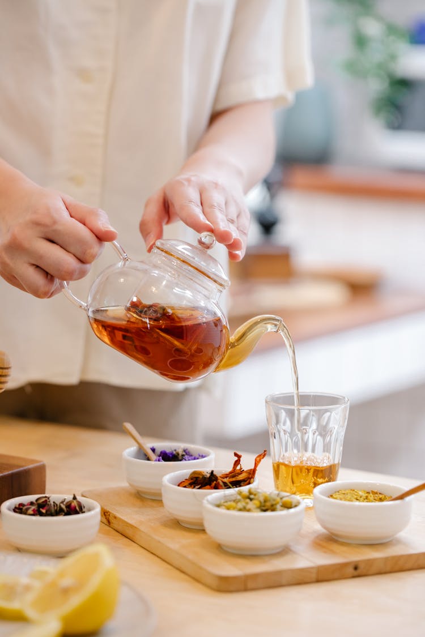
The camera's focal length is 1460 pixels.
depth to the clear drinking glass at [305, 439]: 124.7 centimeters
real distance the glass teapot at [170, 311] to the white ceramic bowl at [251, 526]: 19.6 centimeters
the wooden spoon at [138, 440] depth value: 124.2 centimeters
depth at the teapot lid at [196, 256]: 118.3 centimeters
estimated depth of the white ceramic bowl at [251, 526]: 106.8 centimeters
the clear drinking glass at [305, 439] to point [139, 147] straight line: 39.4 centimeters
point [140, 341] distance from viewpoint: 117.8 centimeters
